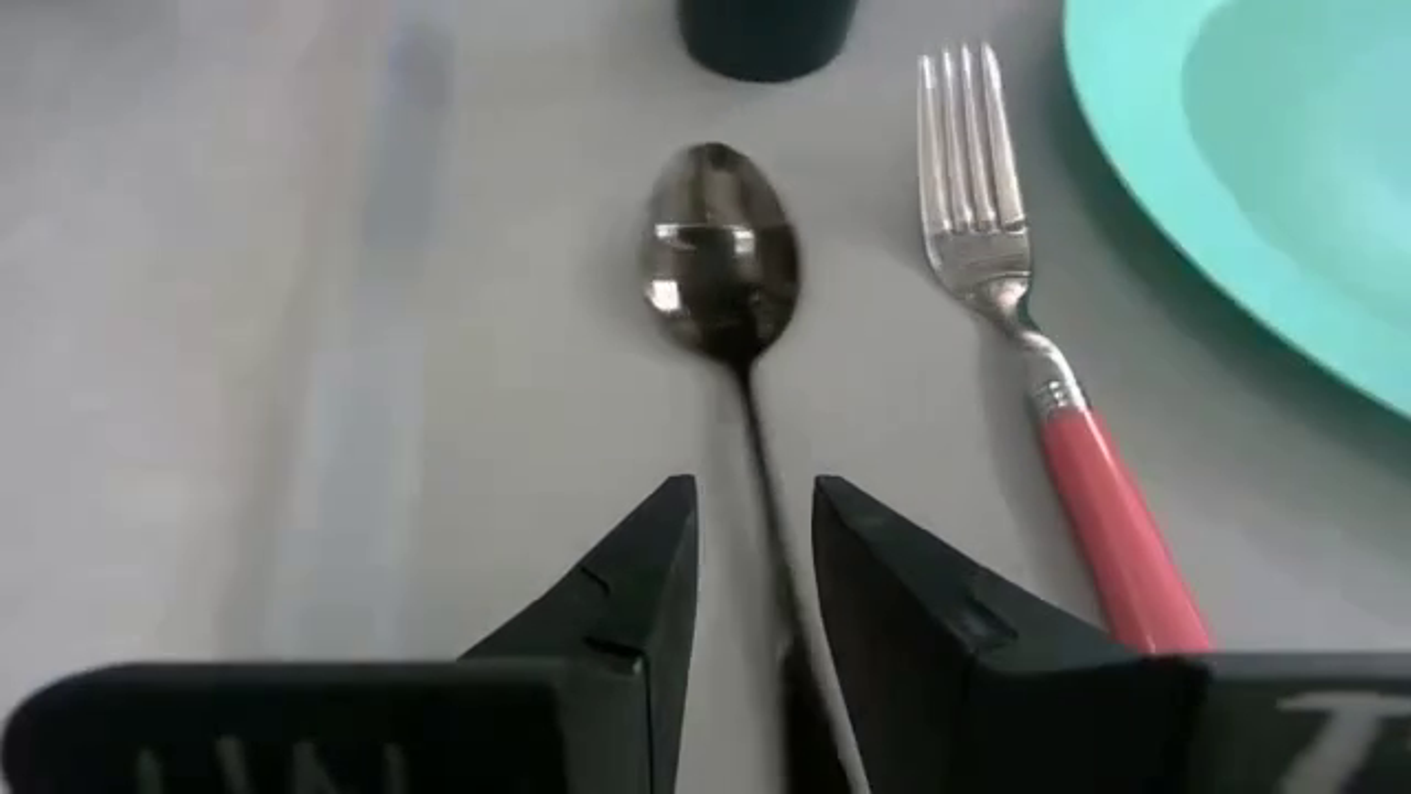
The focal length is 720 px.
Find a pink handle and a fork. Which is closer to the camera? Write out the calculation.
Pink handle: pixel (1154, 616), depth ≈ 14.0 cm
Fork: pixel (973, 206), depth ≈ 19.3 cm
Compare the depths: 14.0 < 19.3
Closer to the camera: pink handle
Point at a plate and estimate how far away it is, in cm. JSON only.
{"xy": [1242, 91], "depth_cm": 22.1}
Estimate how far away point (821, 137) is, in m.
0.218
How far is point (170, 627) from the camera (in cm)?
15.4
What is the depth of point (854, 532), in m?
0.085
